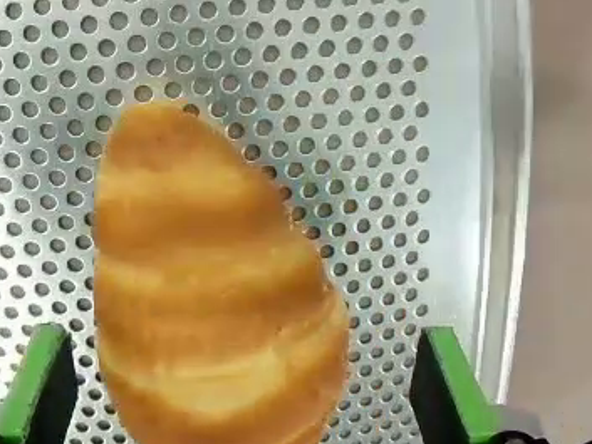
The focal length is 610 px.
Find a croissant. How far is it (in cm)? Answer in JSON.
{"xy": [220, 315], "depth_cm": 13.9}
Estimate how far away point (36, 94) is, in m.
0.16
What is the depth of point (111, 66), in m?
0.16
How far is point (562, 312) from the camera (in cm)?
20.8
